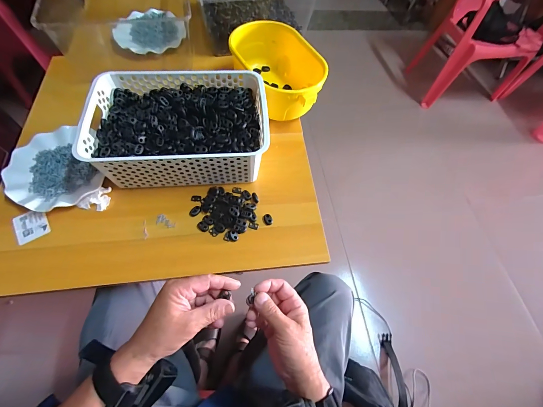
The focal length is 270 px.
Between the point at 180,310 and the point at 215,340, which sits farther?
the point at 215,340

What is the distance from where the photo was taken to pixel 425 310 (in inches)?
42.57

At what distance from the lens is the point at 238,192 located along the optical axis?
0.53 metres

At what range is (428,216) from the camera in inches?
45.84

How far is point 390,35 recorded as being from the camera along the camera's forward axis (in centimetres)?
164.3

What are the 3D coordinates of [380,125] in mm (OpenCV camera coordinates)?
(558, -399, 1365)

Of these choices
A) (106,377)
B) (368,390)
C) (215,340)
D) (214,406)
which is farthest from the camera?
(215,340)

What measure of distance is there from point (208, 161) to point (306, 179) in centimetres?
20.7

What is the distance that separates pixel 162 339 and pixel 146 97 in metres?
0.45

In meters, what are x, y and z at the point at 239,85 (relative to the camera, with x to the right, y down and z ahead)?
(-0.064, -0.240, 0.543)

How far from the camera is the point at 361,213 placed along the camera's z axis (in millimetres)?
1321

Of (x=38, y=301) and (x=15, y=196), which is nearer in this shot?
(x=15, y=196)

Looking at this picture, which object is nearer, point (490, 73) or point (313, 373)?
point (313, 373)

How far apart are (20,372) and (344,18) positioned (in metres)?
2.35

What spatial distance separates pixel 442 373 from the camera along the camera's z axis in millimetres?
975

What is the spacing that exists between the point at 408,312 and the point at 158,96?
1.20 meters

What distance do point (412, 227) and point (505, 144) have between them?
0.64 meters

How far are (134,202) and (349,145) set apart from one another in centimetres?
118.8

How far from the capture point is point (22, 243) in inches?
18.10

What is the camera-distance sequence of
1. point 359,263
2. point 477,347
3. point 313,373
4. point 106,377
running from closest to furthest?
point 106,377 → point 313,373 → point 477,347 → point 359,263

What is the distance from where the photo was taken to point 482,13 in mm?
1053

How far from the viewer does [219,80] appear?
0.53 meters

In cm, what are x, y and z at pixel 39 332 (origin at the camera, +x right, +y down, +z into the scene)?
(-79.8, 44.3, 91.8)
